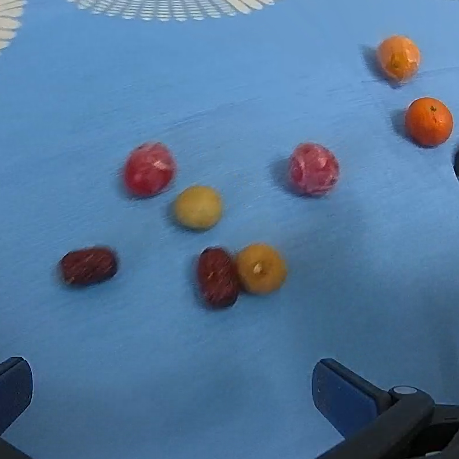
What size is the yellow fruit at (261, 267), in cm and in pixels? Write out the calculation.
Real size ≈ 2.7 cm
Endpoints: (254, 243), (269, 293)
Apparent size = sqrt((269 - 254)^2 + (293 - 243)^2) = 52 px
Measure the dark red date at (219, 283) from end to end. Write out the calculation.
Real size ≈ 3.3 cm
Endpoints: (210, 247), (225, 307)
Apparent size = sqrt((225 - 210)^2 + (307 - 247)^2) = 62 px
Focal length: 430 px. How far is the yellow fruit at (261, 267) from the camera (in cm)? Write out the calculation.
Depth = focal length * real size / apparent size = 430 * 2.7 / 52 = 22.3 cm
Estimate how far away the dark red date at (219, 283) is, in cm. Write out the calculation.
Depth = focal length * real size / apparent size = 430 * 3.3 / 62 = 22.9 cm
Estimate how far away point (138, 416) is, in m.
0.206
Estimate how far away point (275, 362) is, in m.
0.215
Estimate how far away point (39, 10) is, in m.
0.351
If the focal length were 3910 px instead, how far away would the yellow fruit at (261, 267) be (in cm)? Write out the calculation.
Depth = focal length * real size / apparent size = 3910 * 2.7 / 52 = 203.0 cm
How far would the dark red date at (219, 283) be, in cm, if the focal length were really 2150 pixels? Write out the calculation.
Depth = focal length * real size / apparent size = 2150 * 3.3 / 62 = 114.4 cm
